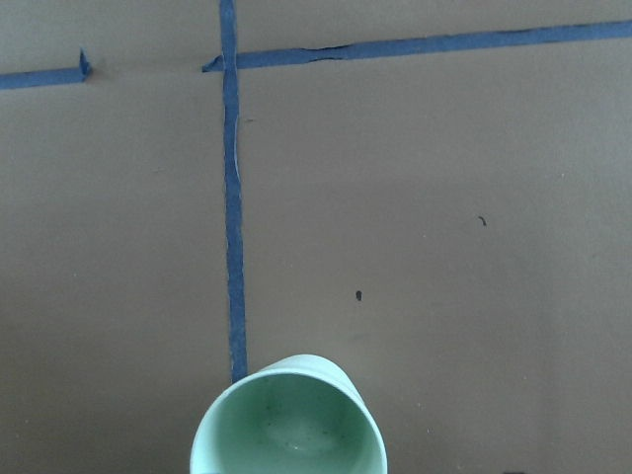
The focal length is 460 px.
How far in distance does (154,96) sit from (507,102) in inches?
8.41

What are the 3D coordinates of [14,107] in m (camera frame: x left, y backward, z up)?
(0.193, -0.290, 0.082)

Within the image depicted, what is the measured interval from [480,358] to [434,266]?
58mm

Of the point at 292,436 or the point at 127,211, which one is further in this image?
the point at 127,211

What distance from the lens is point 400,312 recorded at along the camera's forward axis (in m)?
0.265

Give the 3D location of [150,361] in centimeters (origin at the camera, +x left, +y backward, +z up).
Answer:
(10.0, -27.3, -7.6)

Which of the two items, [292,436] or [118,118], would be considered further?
[118,118]

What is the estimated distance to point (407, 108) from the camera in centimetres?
27.2

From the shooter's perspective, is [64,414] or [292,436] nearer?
[292,436]

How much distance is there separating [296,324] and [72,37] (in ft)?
0.758

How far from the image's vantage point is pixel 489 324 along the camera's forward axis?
0.856 ft

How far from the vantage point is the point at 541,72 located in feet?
0.879

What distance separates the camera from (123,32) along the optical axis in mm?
288

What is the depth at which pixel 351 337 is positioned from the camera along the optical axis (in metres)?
0.266

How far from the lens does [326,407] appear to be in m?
0.255

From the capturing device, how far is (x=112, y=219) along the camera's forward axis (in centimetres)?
28.1

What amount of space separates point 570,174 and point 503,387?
0.420ft

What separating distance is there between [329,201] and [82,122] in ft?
0.536

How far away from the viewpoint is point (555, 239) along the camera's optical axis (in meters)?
0.261

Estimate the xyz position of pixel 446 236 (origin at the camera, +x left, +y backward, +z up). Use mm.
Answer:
(-75, -266, -1)

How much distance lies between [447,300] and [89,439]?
0.228 m
